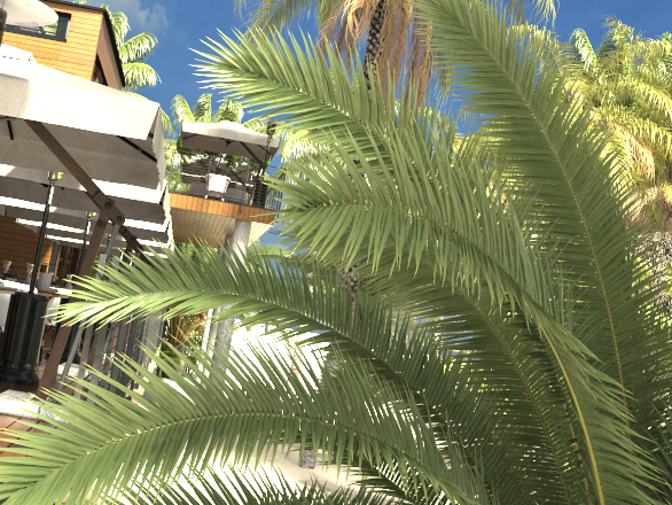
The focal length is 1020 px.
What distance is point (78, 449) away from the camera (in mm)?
2889

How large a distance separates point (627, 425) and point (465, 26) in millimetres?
1964

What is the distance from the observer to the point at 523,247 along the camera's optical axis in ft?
10.8

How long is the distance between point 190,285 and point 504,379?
1458 mm

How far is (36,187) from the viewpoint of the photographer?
1086cm

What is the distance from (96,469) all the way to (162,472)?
0.18 m

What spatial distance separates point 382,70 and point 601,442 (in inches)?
628

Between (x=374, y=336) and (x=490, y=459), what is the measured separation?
674mm

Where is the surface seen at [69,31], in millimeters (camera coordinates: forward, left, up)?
(22183, 5971, 4952)

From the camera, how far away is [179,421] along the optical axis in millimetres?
3049

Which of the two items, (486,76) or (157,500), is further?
(486,76)

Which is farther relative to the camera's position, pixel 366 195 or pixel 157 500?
pixel 157 500

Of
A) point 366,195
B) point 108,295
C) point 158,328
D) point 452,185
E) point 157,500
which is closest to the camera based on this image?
point 366,195

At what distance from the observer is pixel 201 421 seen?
10.1 ft

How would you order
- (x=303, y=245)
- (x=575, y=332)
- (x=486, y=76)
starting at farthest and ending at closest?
(x=303, y=245) > (x=486, y=76) > (x=575, y=332)

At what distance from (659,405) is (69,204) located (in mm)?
7997

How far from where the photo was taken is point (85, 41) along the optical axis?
22228 millimetres

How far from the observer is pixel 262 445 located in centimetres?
300

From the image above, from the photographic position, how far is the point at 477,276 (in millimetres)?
2755

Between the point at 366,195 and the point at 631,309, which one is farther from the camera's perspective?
the point at 631,309

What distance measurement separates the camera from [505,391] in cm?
464

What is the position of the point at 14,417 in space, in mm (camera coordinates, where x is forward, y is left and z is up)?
(6011, 1931, -992)

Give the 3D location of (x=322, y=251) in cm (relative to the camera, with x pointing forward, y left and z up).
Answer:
(554, 7, 0)
